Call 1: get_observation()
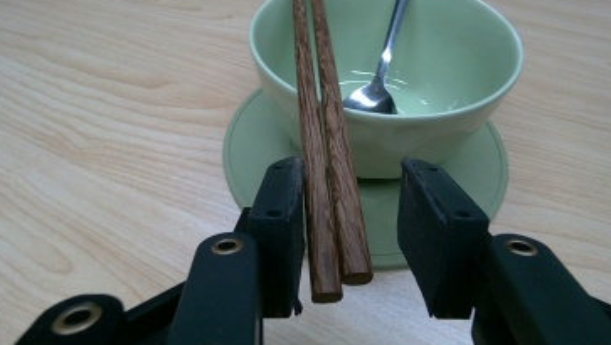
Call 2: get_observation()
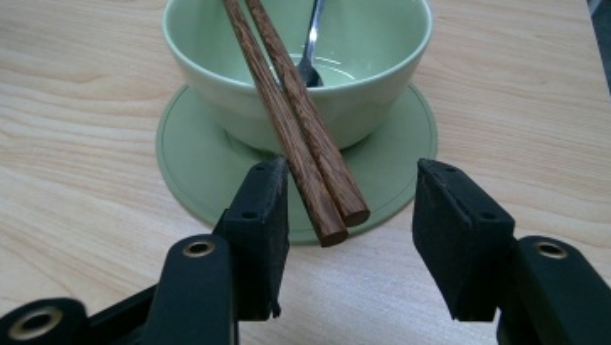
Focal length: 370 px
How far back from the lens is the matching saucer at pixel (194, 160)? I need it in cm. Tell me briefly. 19.7 centimeters or so.
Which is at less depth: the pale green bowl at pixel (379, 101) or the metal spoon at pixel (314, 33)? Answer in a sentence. The pale green bowl sits closer.
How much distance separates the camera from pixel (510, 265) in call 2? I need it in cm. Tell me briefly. 7.0 centimeters, roughly.
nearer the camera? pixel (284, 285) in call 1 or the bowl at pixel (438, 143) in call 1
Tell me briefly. Pixel (284, 285) in call 1, it seems.
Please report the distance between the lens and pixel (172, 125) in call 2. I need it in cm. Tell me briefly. Approximately 21.4 centimeters.
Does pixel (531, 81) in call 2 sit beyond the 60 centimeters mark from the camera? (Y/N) N
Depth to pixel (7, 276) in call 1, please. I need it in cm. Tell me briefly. About 16.7 centimeters from the camera.
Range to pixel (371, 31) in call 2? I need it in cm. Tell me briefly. Maybe 20.8 centimeters.
